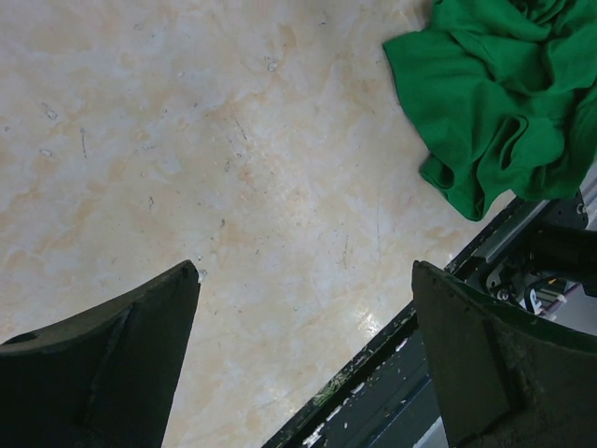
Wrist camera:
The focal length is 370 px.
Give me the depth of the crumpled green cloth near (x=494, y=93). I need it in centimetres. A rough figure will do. The depth is 36 centimetres.
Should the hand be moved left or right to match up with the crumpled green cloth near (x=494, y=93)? The answer is right.
